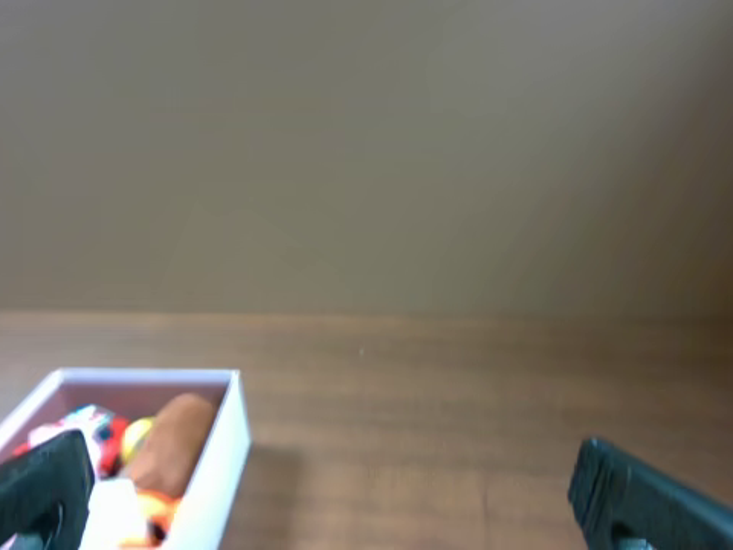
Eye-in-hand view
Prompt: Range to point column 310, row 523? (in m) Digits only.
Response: 0.423

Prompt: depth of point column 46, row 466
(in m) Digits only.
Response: 0.076

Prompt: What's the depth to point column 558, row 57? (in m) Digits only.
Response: 0.569

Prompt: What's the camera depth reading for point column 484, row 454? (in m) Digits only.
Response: 0.492

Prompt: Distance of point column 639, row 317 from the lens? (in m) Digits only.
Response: 0.718

